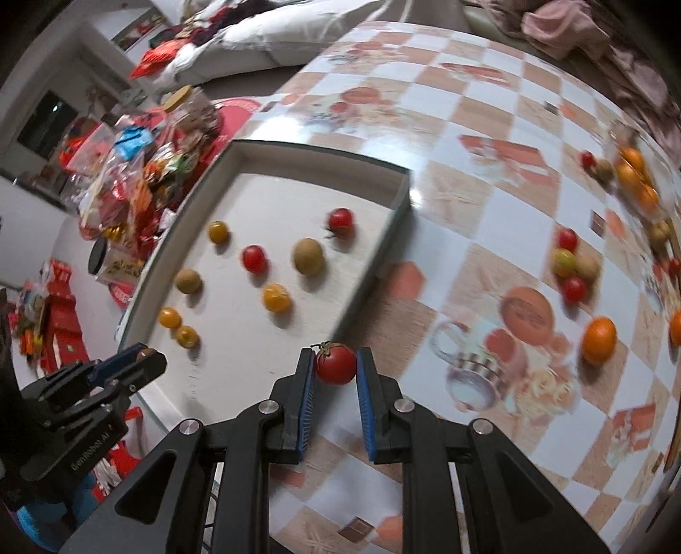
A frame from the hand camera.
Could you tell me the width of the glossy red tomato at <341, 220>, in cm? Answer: 2.0 centimetres
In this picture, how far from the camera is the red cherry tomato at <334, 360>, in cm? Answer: 11.8 centimetres
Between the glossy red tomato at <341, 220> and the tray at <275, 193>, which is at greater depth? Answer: The tray
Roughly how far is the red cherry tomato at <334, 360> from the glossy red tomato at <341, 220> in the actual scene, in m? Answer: 0.116 metres
